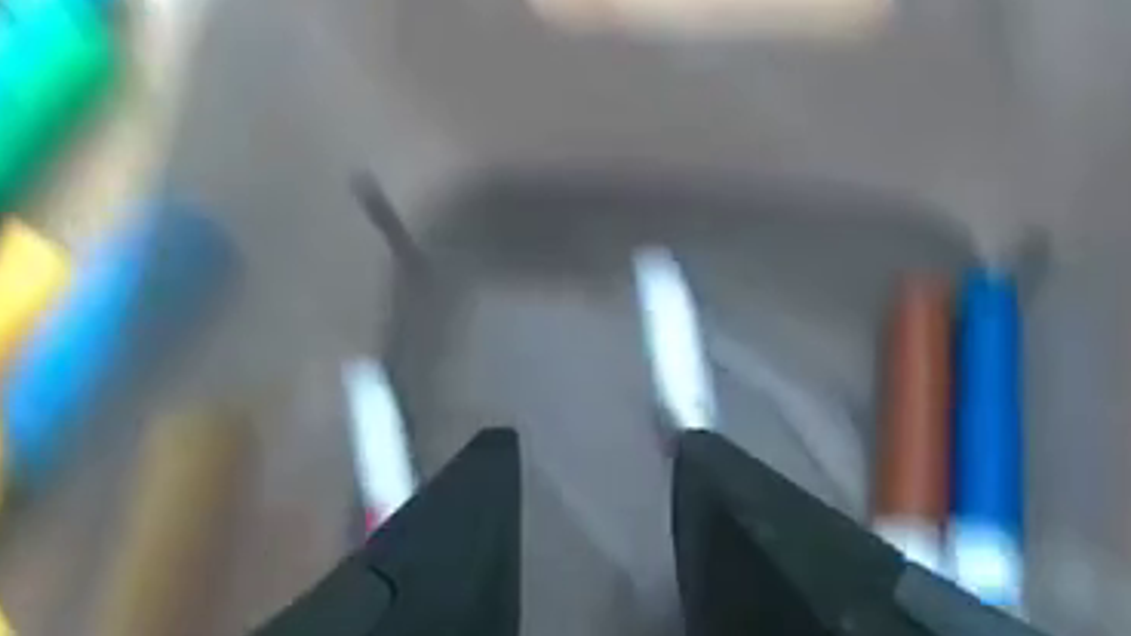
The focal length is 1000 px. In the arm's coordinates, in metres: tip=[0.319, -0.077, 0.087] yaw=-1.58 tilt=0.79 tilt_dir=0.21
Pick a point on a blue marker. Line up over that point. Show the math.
Blue marker: pixel (988, 480)
Going straight down, the gripper lands at: (661, 598)
Gap right in the picture: about 0.057 m
Gap up in the picture: about 0.017 m
Picture right, in the arm's axes = (cos(yaw), sin(yaw)) = (cos(-1.58), sin(-1.58)) = (-0.009, -1.000)
Picture up, in the arm's axes = (-sin(yaw), cos(yaw)) = (1.000, -0.009)
Move = gap right * picture right + gap up * picture up = 0.057 * (-0.009, -1.000) + 0.017 * (1.000, -0.009) = (0.016, -0.057) m
New position = tip + move = (0.319, -0.077) + (0.016, -0.057) = (0.335, -0.134) m
Length of the move = sqrt(0.016^2 + (-0.057)^2) = 0.059 m
Lined up already (within 0.02 m)? 0.059 >= 0.02, so no
